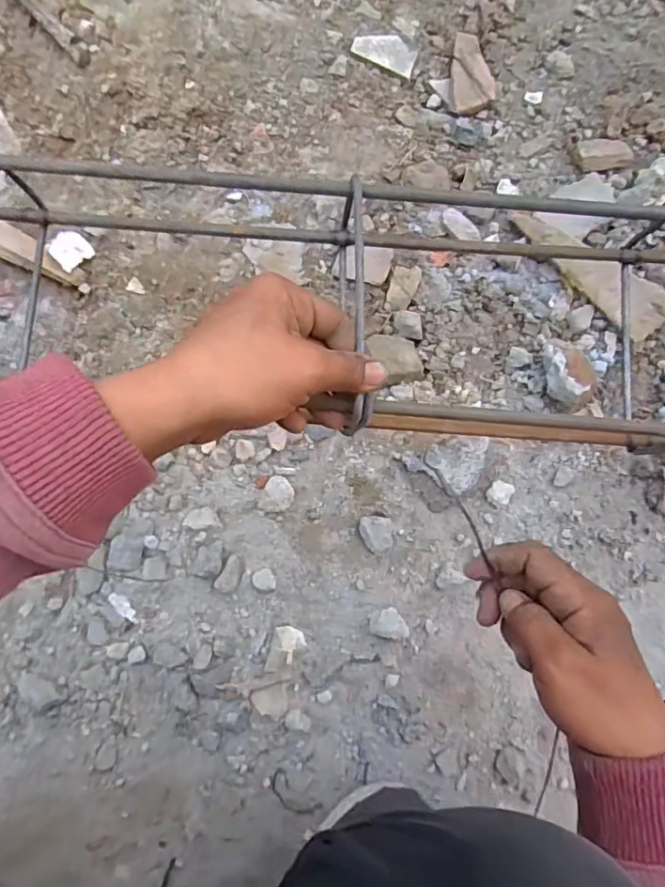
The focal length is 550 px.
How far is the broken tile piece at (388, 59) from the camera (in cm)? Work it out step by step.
Endpoints: (354, 38), (414, 65)
Real span ≈ 7.5 cm
Span in pixels = √((414 − 354)² + (65 − 38)²) = 66 px
Distance = focal length × real span / span in pixels = 550 × 7.5 / 66 = 62.5 cm
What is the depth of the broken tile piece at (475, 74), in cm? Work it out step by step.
Endpoints: (471, 34), (470, 115)
Real span ≈ 9.2 cm
Span in pixels = √((471 − 470)² + (115 − 34)²) = 81 px
Distance = focal length × real span / span in pixels = 550 × 9.2 / 81 = 62.5 cm
